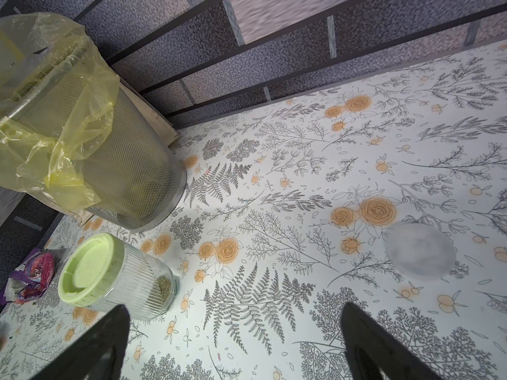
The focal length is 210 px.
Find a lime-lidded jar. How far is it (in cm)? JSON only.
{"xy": [118, 278], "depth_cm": 24.8}
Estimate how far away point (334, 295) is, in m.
0.25
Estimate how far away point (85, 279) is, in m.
0.25
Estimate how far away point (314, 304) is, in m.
0.26
